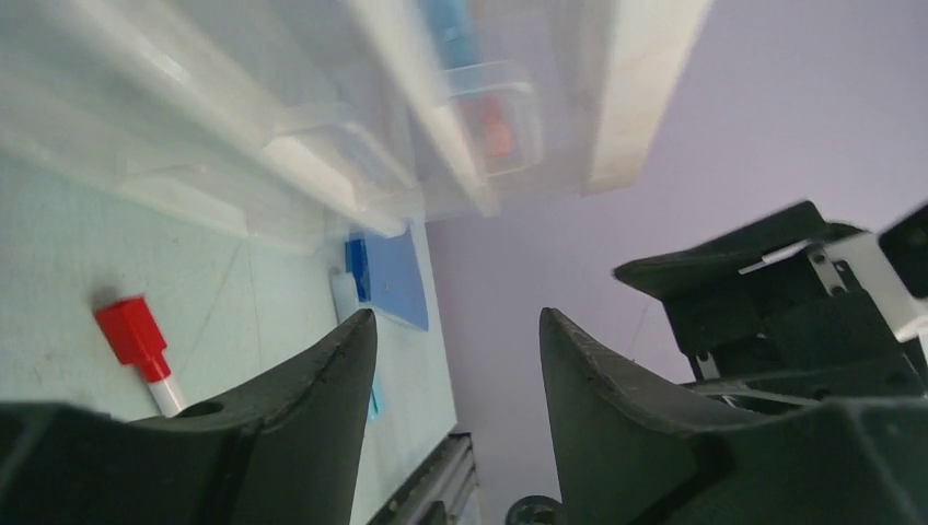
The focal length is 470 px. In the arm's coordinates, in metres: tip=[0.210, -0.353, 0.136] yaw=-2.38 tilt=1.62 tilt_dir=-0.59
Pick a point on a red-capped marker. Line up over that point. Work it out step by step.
Red-capped marker: at (124, 319)
Going straight down, the gripper lands at: (95, 381)
Gap right in the image ≈ -0.011 m (measured in the arm's xy plane; from this camera angle, the point appears right of the landing spot)
Gap up in the image ≈ 0.017 m
Image right, in the arm's axes = (cos(yaw), sin(yaw)) = (cos(-2.38), sin(-2.38)) = (-0.724, -0.690)
Image up, in the arm's axes = (-sin(yaw), cos(yaw)) = (0.690, -0.724)
Move = gap right × image right + gap up × image up = -0.011 × (-0.724, -0.690) + 0.017 × (0.690, -0.724) = (0.020, -0.005) m
New position = tip + move = (0.210, -0.353) + (0.020, -0.005) = (0.230, -0.358) m
Distance to move = √(0.020² + (-0.005)²) = 0.021 m
Already lined up (within 0.02 m)? 0.021 ≥ 0.02, so no
